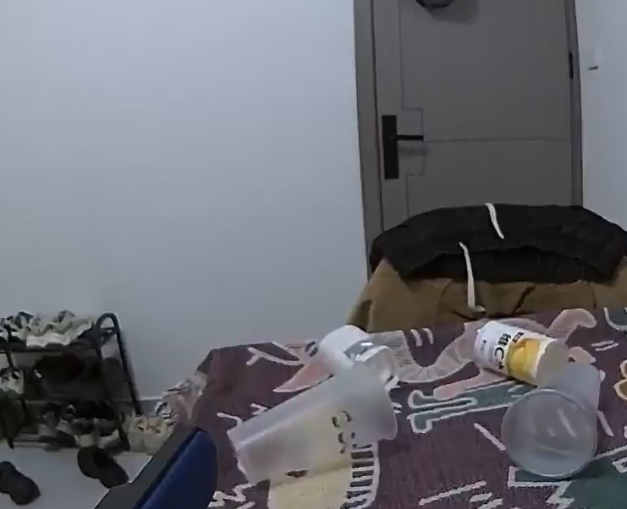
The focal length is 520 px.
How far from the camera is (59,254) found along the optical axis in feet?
6.42

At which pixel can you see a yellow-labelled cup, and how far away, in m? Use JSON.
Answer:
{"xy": [522, 353], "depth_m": 0.566}

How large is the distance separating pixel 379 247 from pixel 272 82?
1109mm

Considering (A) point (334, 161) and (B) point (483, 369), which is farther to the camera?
(A) point (334, 161)

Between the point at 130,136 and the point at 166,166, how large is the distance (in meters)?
0.19

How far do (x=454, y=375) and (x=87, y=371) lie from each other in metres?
1.64

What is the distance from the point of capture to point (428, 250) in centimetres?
93.3

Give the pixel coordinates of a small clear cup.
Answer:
(353, 353)

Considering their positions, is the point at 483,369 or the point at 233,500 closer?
the point at 233,500

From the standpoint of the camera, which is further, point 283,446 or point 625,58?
point 625,58

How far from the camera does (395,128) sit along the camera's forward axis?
186.5cm

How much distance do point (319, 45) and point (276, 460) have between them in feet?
5.43

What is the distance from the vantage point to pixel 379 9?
5.820ft

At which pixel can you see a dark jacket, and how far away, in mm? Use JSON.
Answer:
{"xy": [503, 243], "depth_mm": 921}

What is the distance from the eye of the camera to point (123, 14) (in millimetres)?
1783

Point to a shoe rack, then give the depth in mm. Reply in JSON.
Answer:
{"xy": [55, 382], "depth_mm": 1829}

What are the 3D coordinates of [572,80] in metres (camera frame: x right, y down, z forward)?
(1.001, -0.715, 1.815)

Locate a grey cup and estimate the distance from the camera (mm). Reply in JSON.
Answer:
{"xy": [554, 422], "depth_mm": 396}

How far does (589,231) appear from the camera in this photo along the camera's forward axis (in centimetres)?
85.4

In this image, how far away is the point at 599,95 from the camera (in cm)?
166.3

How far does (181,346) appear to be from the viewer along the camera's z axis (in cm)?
203.3

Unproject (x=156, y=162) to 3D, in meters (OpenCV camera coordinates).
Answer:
(-0.605, -0.342, 1.895)
